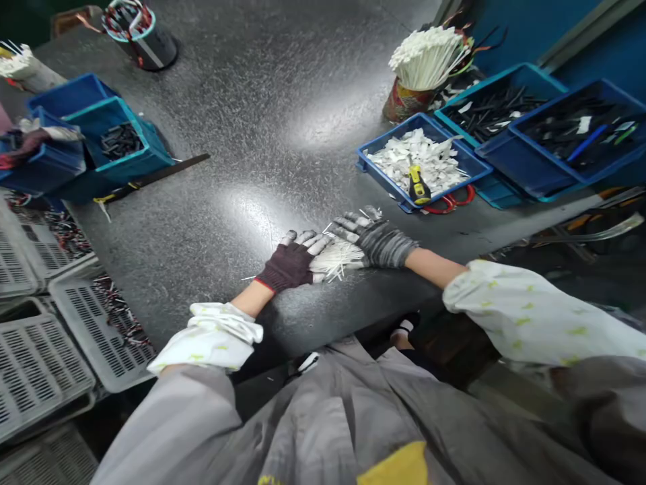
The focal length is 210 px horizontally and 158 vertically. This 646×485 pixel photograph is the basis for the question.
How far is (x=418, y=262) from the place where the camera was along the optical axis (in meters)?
0.38

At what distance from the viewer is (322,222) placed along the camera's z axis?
46.7cm

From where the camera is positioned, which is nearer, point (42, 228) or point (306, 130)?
point (306, 130)

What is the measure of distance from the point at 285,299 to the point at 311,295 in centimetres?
5.7

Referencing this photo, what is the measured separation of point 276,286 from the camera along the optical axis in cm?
38.9

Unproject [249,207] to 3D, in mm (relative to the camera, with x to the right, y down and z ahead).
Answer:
(-173, -105, 474)

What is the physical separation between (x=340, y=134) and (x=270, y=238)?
35.0cm

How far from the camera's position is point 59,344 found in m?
0.66

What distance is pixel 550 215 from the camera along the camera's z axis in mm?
506

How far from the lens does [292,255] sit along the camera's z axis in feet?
1.34

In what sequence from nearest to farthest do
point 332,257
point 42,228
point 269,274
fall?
point 269,274 → point 332,257 → point 42,228

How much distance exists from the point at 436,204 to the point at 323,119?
36.1 cm

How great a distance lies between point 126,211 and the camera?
46.6 cm

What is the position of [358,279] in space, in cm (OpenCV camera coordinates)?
(7.0, 10.1, 45.8)

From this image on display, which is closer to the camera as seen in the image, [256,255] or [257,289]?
[257,289]

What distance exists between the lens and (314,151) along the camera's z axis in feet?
1.61

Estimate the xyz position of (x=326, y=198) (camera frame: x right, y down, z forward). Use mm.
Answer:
(5, -129, 478)

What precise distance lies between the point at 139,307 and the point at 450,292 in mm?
620

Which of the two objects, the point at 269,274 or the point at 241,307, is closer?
the point at 241,307

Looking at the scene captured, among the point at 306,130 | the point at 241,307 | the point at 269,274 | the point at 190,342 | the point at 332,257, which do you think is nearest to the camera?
the point at 190,342

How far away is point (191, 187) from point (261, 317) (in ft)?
1.40

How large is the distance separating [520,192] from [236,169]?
1.828ft

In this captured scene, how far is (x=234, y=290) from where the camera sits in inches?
17.74
